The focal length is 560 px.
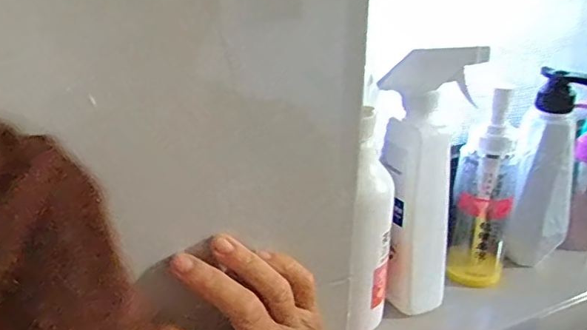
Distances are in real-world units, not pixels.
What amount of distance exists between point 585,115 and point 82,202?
22.04 inches

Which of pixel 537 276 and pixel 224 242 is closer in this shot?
pixel 224 242

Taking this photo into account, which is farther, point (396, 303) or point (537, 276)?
point (537, 276)

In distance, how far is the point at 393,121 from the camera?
1.599 ft

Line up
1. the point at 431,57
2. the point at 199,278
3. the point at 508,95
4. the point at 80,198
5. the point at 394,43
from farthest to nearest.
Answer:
the point at 394,43 > the point at 508,95 > the point at 431,57 > the point at 199,278 > the point at 80,198

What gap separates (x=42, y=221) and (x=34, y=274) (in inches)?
0.97

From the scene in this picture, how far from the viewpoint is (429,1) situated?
23.58 inches

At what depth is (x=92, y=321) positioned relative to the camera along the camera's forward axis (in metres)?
0.271

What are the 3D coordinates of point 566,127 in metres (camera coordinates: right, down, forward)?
(0.267, -0.036, 0.546)

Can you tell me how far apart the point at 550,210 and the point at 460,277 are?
11.2 centimetres

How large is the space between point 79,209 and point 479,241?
405mm

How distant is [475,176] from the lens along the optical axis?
52.8 centimetres

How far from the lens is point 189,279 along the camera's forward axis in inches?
12.56

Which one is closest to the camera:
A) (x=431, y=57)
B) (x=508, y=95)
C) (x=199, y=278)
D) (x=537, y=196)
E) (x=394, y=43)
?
(x=199, y=278)

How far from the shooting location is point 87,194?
272 mm

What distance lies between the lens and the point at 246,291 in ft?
1.055

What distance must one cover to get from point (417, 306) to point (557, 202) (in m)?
0.178

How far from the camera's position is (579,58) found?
73.8cm

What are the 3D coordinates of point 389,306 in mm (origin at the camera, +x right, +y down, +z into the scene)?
(91, 134, 527)

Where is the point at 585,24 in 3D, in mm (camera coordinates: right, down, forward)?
(347, -166, 665)

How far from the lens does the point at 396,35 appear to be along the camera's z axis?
2.285 feet

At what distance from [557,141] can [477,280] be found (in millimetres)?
158

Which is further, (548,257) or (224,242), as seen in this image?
(548,257)
